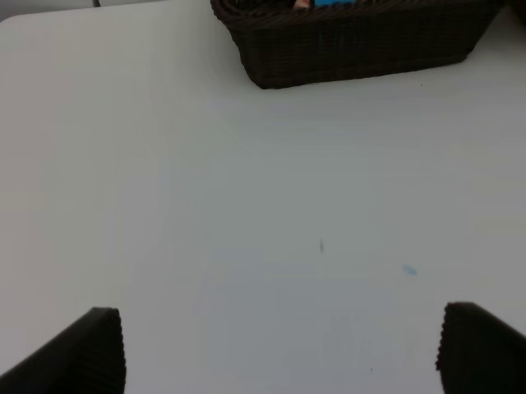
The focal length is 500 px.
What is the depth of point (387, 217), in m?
0.396
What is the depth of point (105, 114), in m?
0.493
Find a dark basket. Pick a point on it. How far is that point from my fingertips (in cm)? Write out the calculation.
Where the fingertips would meet: at (281, 320), depth ≈ 12.4 cm
Dark basket: at (289, 47), depth ≈ 44.8 cm
Forward = object depth − fingertip depth = 44.8 − 12.4 = 32.4 cm
Right of the fingertips ≈ 1.6 cm
Down from the fingertips ≈ -16.7 cm
Total distance = √(forward² + right² + down²) = √(32.4² + 1.6² + (-16.7)²) = 36.5 cm
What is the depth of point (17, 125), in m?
0.490
